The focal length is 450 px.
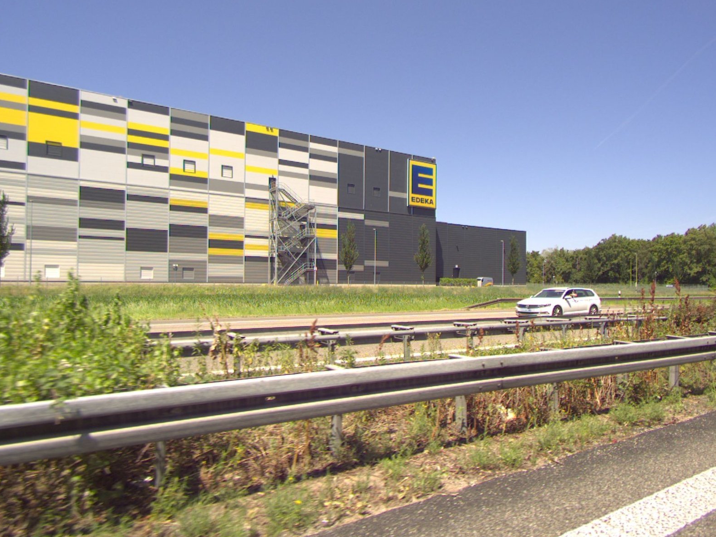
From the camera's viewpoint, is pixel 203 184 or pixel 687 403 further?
pixel 203 184

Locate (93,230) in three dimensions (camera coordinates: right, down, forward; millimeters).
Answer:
(-39910, -5430, 65450)

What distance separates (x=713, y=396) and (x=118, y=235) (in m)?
74.5

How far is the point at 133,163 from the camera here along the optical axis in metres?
68.8

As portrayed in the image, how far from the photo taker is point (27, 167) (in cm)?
6104

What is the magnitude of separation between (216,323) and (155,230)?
7292 cm

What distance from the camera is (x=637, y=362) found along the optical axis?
5.19m

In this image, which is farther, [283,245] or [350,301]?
[283,245]

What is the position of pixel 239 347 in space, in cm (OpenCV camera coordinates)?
(-136, 87, 505)

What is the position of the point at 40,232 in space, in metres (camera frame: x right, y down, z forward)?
(-45.46, -4.94, 61.70)

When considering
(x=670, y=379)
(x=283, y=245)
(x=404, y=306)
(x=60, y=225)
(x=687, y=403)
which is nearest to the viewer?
(x=687, y=403)

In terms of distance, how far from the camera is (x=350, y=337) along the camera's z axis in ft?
22.0

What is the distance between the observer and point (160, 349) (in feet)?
10.1

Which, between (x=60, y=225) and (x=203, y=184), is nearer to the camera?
(x=60, y=225)

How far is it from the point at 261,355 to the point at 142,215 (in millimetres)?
72639

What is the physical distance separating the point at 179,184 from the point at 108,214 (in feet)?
38.6

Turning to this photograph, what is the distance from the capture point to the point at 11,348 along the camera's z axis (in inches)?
128

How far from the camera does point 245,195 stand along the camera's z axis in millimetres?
78765

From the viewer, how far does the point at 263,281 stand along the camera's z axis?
6481cm

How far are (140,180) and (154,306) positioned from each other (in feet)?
172

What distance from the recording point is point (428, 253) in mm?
76380

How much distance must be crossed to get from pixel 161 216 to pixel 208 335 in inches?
2885

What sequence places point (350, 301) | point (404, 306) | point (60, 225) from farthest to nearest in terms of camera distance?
point (60, 225)
point (350, 301)
point (404, 306)
